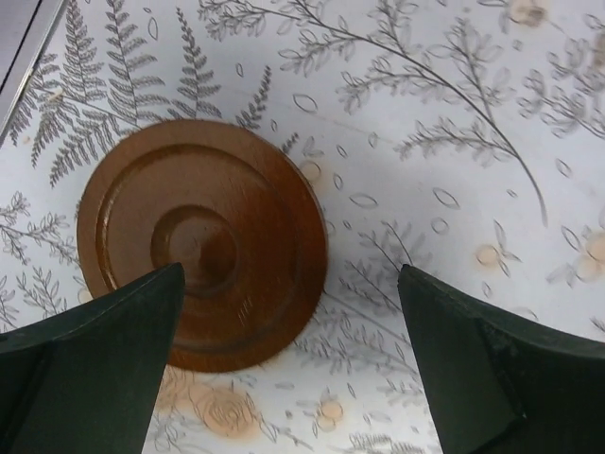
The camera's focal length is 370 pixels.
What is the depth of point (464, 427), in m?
0.094
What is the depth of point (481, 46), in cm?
13.4
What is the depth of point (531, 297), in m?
0.148
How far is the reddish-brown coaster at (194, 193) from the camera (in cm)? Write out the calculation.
Physical size ~ 10.9 cm
Edge pixels: (107, 154), (303, 326)
Size in pixels = sqrt((303 - 107)**2 + (326 - 154)**2) = 261 px
Distance = focal length * physical size / size in pixels = 370 * 10.9 / 261 = 15.5 cm
